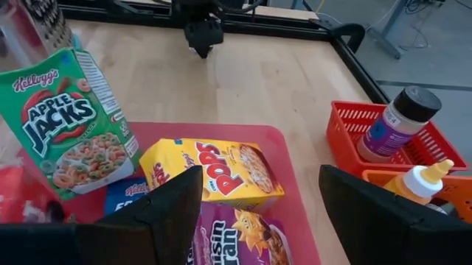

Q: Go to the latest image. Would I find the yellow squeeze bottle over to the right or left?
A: right
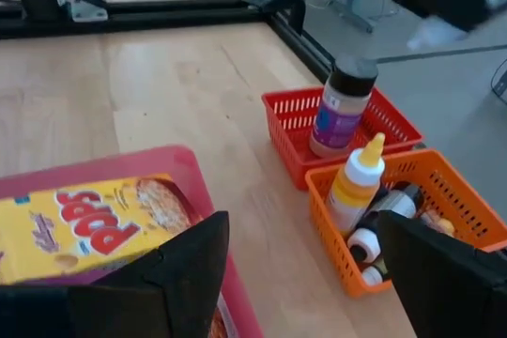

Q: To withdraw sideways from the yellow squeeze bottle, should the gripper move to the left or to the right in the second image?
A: left
